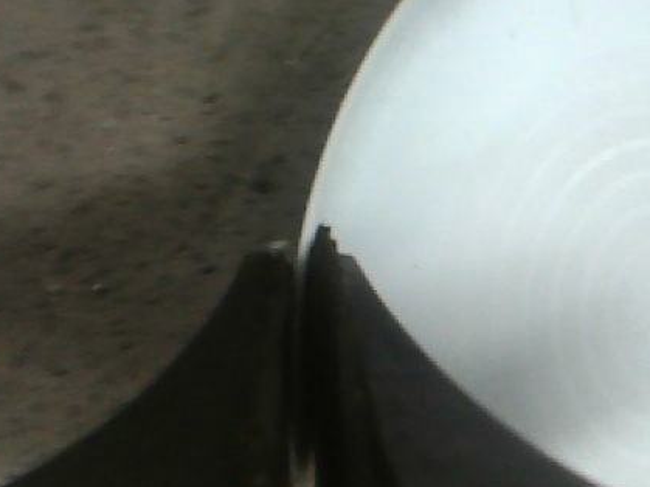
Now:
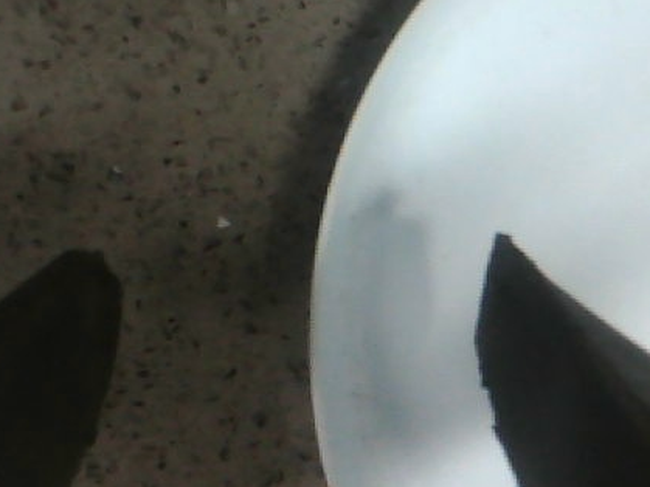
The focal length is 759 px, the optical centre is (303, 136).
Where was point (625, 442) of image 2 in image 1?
on the gripper
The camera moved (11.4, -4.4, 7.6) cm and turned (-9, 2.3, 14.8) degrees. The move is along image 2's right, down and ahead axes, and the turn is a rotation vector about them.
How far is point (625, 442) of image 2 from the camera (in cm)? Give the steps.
Match in image 1: it moves with the camera, so can't triangulate
Depth ≈ 7.9 cm
